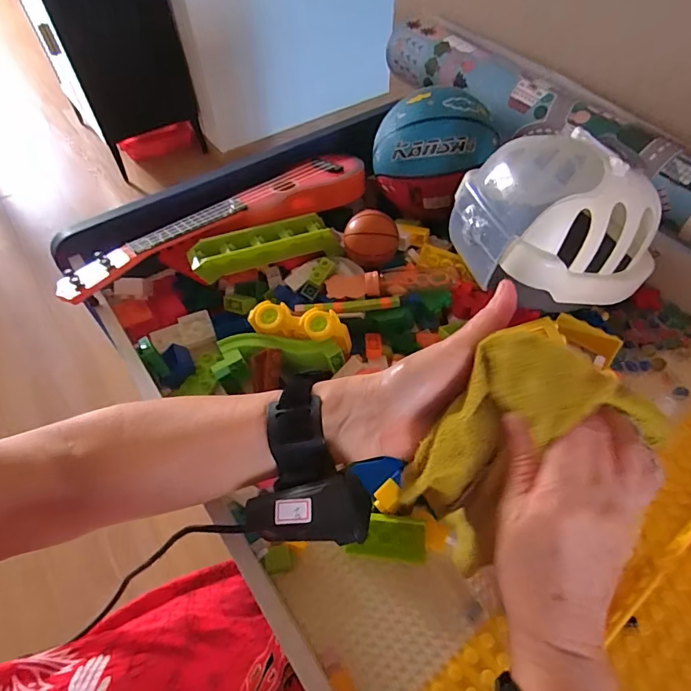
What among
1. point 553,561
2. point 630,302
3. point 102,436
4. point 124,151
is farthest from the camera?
point 124,151

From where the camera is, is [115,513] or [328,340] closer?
[115,513]

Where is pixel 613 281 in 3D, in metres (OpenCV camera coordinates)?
(0.249, -0.059, 0.413)

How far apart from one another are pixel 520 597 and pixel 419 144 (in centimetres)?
42.4

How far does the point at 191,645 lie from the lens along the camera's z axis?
16.42 inches

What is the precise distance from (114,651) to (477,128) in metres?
0.62

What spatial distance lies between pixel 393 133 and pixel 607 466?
0.41m

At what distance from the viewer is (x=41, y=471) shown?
266 millimetres

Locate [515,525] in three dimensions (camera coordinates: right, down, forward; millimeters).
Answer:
(89, 94, 234)

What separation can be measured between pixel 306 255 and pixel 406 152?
0.510 ft

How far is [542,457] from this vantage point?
0.23 m

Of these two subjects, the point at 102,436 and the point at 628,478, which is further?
the point at 102,436

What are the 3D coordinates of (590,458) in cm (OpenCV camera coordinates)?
(12.5, 5.7, 22.9)

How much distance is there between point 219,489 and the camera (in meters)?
0.30

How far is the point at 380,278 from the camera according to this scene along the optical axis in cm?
46.6

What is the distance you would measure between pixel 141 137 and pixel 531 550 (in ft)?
6.76

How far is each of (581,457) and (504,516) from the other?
0.05m

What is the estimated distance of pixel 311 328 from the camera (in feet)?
1.31

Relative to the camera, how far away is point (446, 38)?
1.994ft

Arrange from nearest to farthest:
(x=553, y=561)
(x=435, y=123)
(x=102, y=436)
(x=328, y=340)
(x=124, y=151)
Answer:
(x=553, y=561)
(x=102, y=436)
(x=328, y=340)
(x=435, y=123)
(x=124, y=151)

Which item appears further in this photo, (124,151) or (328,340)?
(124,151)

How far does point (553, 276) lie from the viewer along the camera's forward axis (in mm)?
384

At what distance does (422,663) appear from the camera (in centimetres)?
32.0
